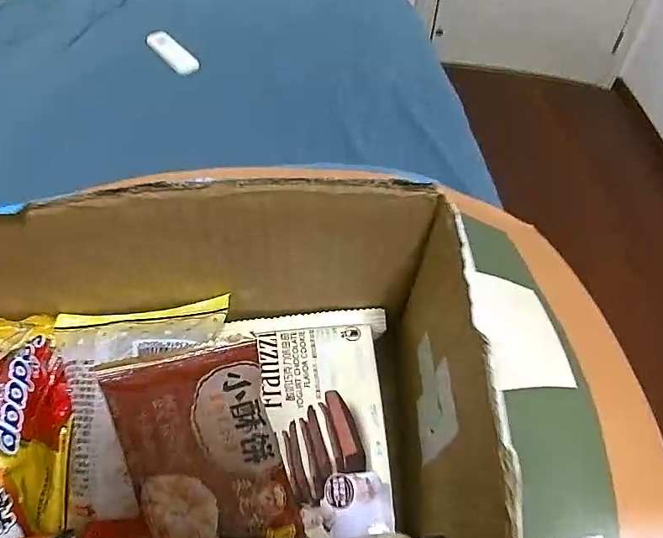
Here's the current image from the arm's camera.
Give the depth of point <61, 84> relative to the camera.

About 88.4 cm from the camera.

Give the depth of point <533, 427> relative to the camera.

About 21.9 cm from the camera.

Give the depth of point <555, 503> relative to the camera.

About 19.7 cm from the camera.

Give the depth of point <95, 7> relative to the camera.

About 101.9 cm from the camera.

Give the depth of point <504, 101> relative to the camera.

About 157.5 cm from the camera.

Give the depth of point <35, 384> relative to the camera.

About 20.9 cm from the camera.

